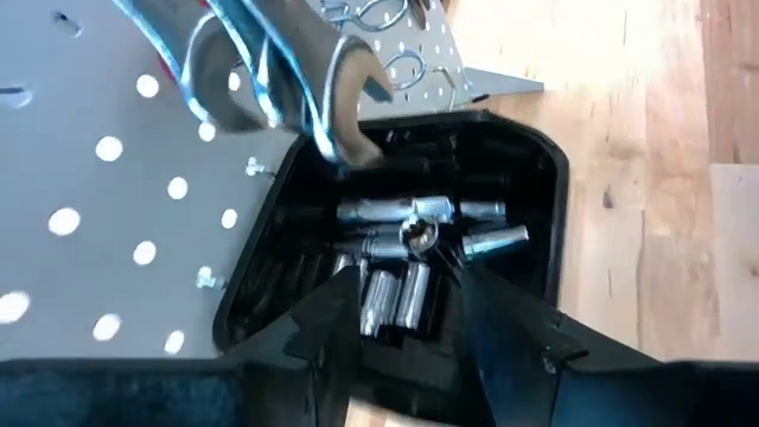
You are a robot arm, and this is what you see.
need to line up on the bin at column 522, row 190, how much each way
Use inches. Answer in a sentence.
That's 1.8 inches right and 0.5 inches up.
How far ahead, along the approach direction, is the bin at column 522, row 190 from the gripper fingers? Use inches. Tell me briefly.
The bin at column 522, row 190: 1.9 inches.
